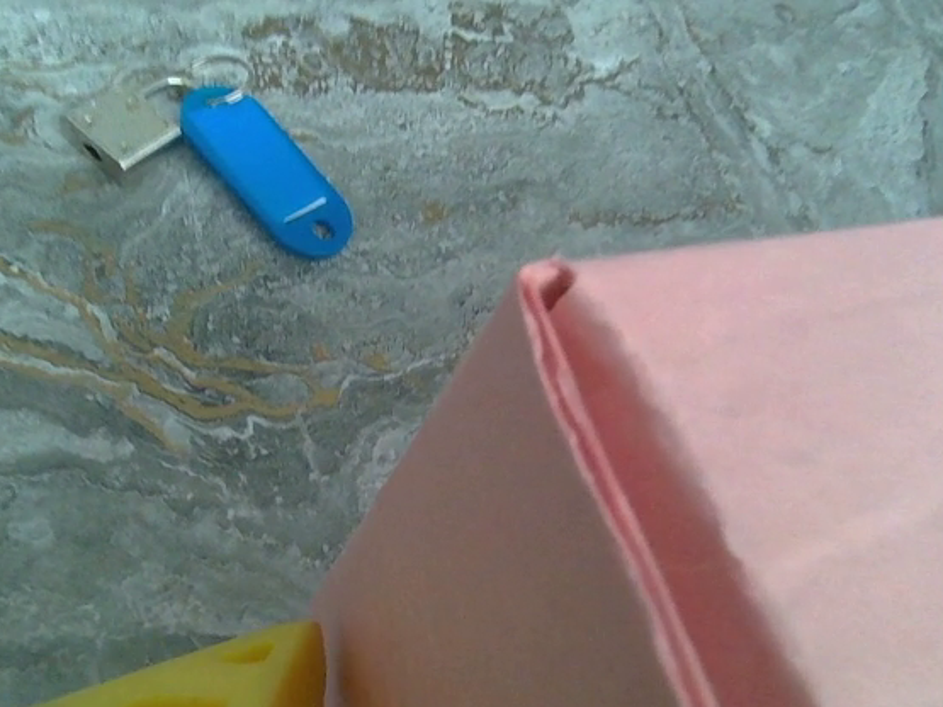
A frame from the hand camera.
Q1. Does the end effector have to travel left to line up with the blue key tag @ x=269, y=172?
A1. yes

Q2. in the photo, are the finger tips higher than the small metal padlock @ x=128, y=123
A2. No.

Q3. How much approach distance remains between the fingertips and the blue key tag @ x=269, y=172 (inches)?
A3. Roughly 3.7 in ahead of the tips.

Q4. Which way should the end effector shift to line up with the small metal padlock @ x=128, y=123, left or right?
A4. Going by the photo, left.

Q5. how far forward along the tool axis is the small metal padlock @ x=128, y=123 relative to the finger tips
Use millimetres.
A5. About 86 mm along the axis.

